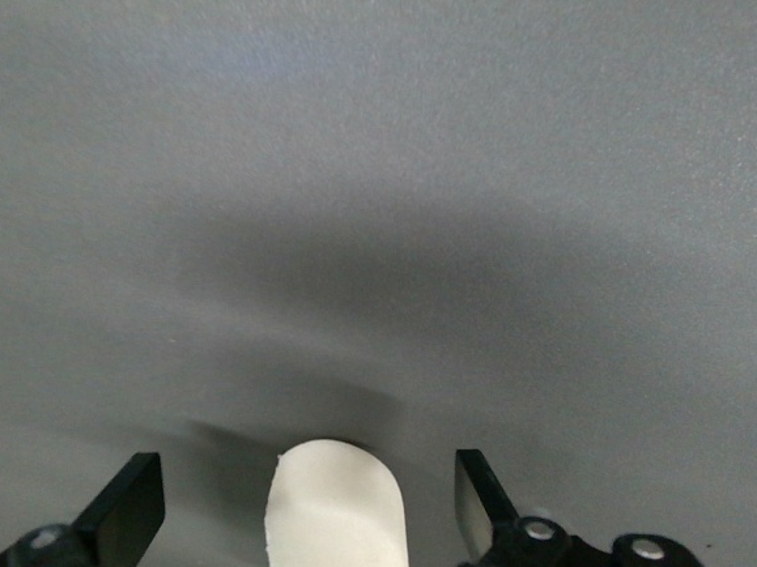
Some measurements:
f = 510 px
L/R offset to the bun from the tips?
Roughly 0.9 centimetres right for the bun.
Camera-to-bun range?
The camera is 14.3 centimetres from the bun.
